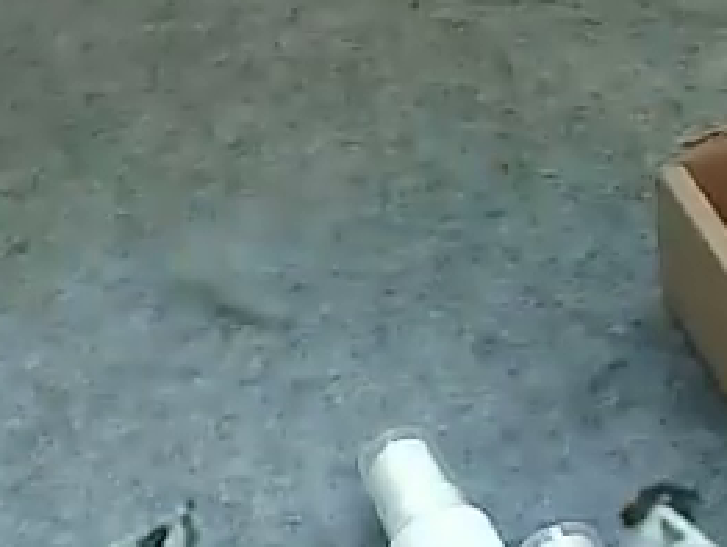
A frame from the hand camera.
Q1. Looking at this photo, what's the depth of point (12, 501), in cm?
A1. Maybe 28.9 cm.

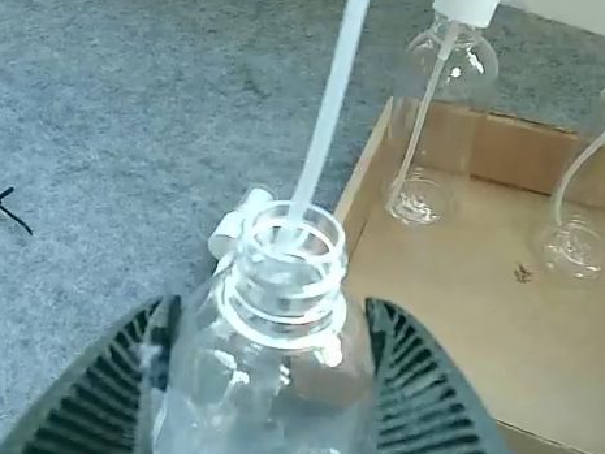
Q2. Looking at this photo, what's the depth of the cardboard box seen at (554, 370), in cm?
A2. Maybe 24.9 cm.

